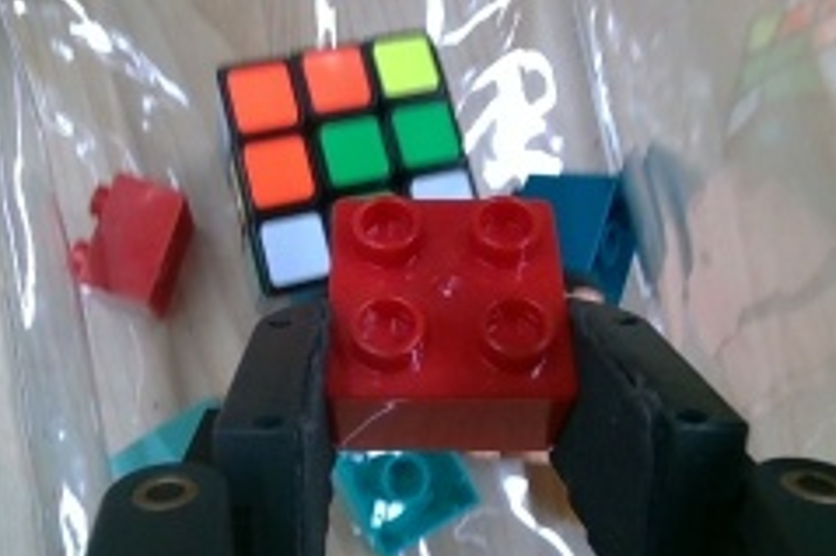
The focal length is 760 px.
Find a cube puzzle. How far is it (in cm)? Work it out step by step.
Position in the image: (341, 124)
Endpoints: (239, 184), (456, 130)
Size in the image = √((456 - 239)² + (184 - 130)²) = 224 px
Actual size ≈ 5.4 cm
Distance = focal length × actual size / size in the image = 760 × 5.4 / 224 = 18.3 cm
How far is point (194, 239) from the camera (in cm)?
22.9
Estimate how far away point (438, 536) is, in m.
0.226
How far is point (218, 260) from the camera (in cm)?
22.9
